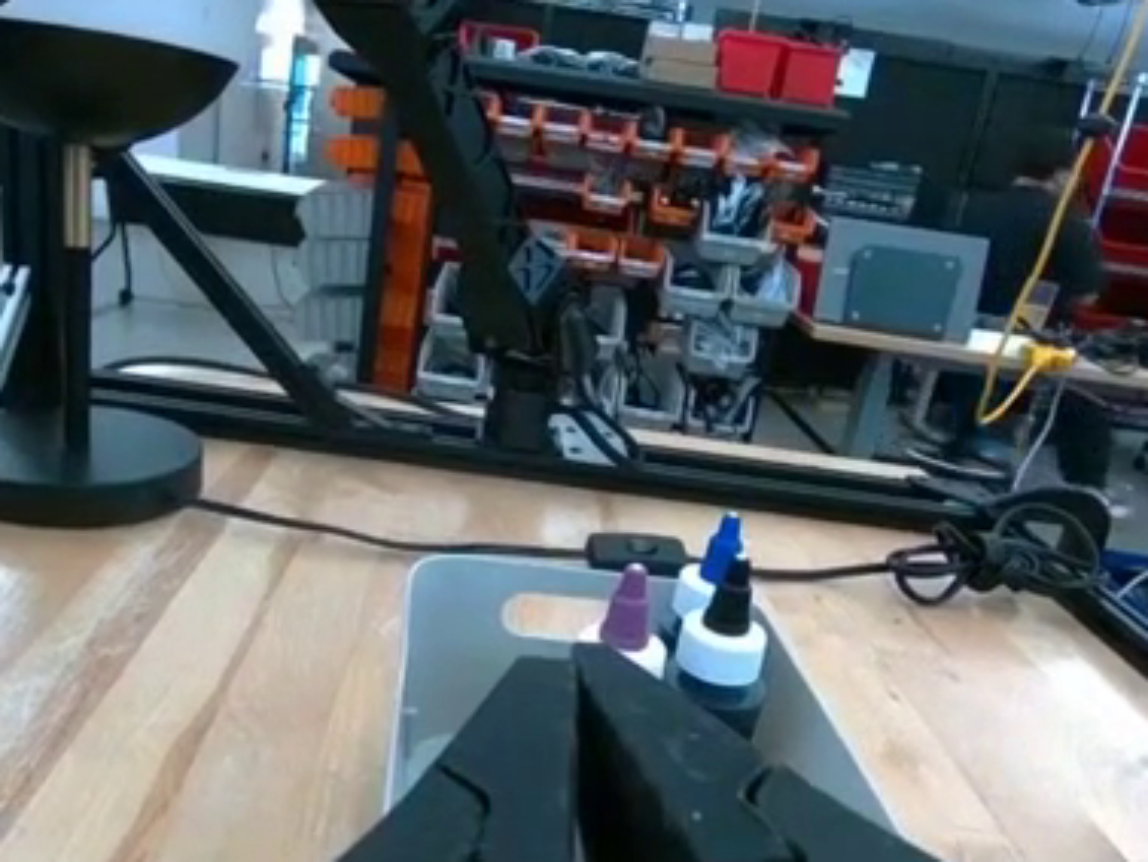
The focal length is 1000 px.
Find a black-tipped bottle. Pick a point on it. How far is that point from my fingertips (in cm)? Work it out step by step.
Where the fingertips would meet: at (571, 681), depth ≈ 10.9 cm
Black-tipped bottle: at (723, 641), depth ≈ 31.6 cm
Forward = object depth - fingertip depth = 31.6 - 10.9 = 20.7 cm
Right of the fingertips ≈ 6.8 cm
Down from the fingertips ≈ 2.3 cm
Total distance = √(forward² + right² + down²) = √(20.7² + 6.8² + 2.3²) = 21.9 cm
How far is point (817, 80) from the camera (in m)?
2.064
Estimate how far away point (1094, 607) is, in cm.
62.0
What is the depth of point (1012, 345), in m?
2.159
